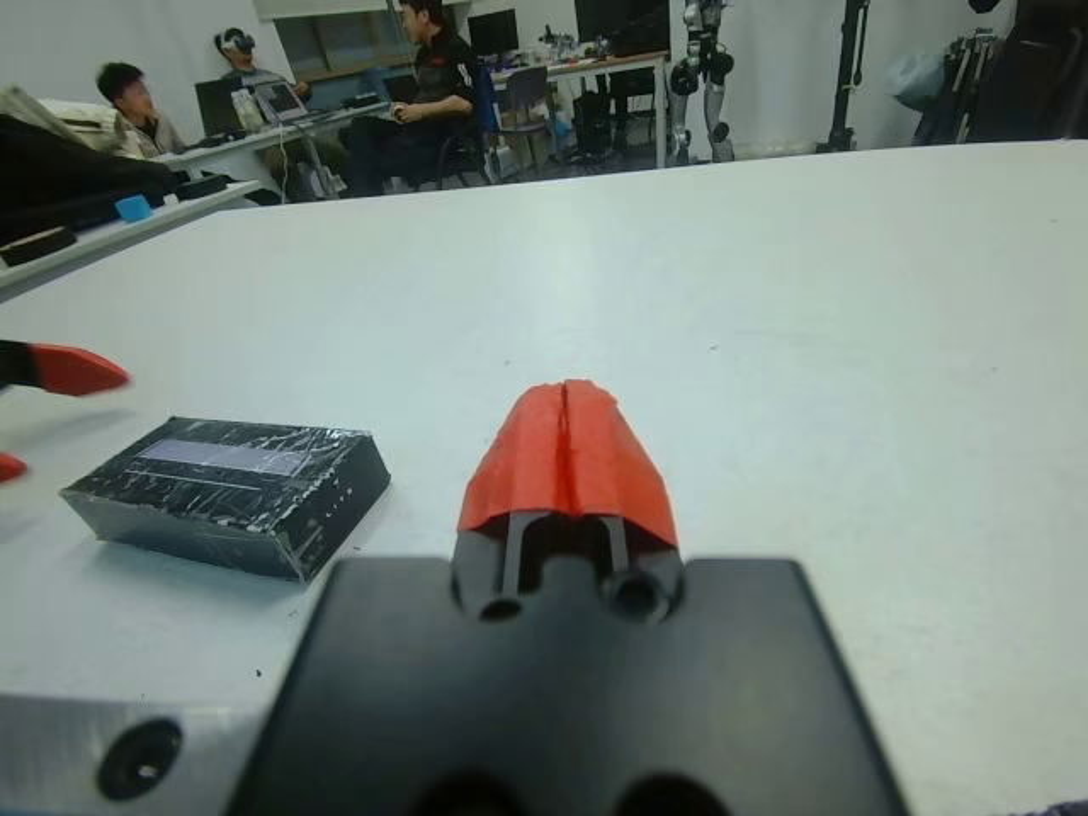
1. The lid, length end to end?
122 millimeters
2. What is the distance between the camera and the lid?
183 millimeters
